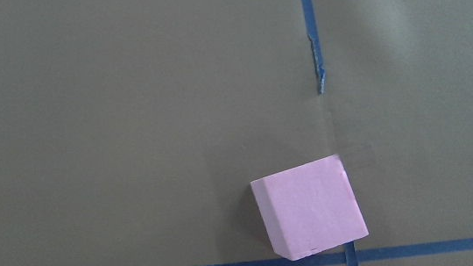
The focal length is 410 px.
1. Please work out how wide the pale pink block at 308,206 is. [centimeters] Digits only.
7.0
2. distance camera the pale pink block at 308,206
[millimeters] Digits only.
298
